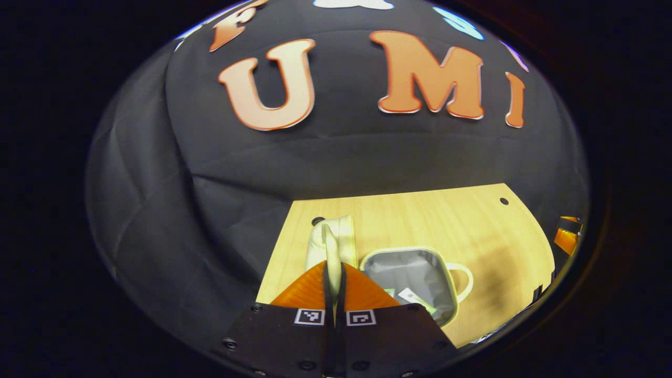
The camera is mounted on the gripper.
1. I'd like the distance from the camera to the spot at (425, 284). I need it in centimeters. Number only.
36.1
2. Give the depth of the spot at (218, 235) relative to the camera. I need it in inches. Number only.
27.7
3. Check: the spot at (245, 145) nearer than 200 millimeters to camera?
no
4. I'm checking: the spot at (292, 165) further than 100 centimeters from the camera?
no
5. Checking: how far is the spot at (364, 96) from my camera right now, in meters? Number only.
0.378
